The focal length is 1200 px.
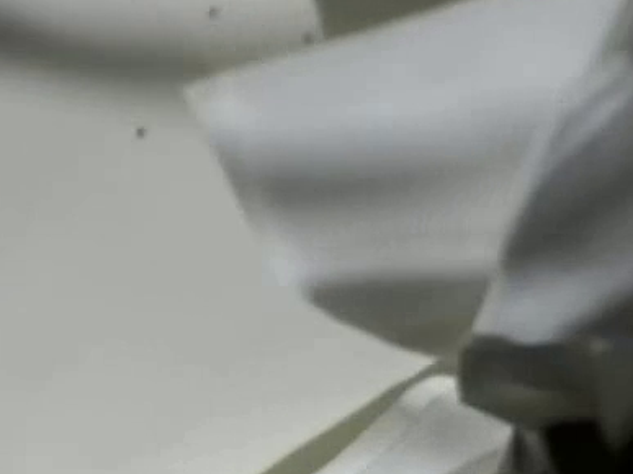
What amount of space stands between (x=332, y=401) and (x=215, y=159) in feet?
0.15

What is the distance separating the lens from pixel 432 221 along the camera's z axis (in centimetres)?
14.3

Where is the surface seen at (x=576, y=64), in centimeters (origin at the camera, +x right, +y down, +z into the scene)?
(2.8, -1.9, 13.0)

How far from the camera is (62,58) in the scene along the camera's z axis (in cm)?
13.0

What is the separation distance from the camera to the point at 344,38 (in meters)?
0.14

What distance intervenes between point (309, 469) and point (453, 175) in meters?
0.06

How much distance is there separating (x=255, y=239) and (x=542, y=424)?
4.3 centimetres

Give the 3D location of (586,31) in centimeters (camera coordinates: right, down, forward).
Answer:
(2.9, -2.2, 12.8)

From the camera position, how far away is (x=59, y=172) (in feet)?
0.45

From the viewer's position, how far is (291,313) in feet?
0.52

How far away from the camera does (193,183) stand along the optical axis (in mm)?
143

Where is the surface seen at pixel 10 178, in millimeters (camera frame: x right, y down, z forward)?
(-34, -6, 138)

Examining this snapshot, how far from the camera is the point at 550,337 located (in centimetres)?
14.2

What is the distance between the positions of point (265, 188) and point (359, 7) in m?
0.02

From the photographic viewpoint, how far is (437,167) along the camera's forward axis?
139mm

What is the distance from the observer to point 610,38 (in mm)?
128

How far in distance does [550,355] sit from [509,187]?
0.070 feet
